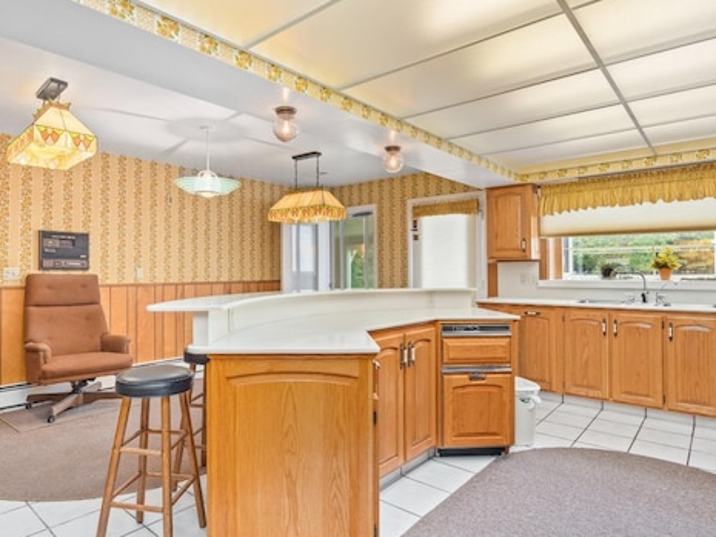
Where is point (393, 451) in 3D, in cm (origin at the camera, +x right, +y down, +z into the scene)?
(19, 101, 251)

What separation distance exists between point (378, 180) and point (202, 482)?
187 inches

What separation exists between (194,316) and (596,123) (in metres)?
3.28

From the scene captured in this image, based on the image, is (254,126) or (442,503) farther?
(254,126)

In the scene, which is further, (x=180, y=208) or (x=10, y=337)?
(x=180, y=208)

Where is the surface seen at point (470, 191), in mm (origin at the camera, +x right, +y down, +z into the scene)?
(1317, -904, 5668)

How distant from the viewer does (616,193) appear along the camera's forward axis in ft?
15.7

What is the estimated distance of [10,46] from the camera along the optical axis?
2530 mm

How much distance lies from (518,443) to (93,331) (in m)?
3.86

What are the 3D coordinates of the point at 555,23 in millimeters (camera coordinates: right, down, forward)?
(919, -1147, 2309)

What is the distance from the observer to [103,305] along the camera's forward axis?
4802 mm

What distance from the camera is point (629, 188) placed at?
471 cm

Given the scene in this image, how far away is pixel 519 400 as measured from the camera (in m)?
3.22

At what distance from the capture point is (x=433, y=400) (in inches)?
114

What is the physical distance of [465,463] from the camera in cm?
291

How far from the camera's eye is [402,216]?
245 inches

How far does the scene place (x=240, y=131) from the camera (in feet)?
13.8

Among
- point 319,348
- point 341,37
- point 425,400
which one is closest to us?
point 319,348

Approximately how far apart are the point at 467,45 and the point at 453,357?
69.5 inches

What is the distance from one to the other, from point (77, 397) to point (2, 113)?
240 centimetres

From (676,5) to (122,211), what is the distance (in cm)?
491

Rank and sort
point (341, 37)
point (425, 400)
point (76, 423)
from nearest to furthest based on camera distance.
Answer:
1. point (341, 37)
2. point (425, 400)
3. point (76, 423)

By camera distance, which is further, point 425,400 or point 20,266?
point 20,266
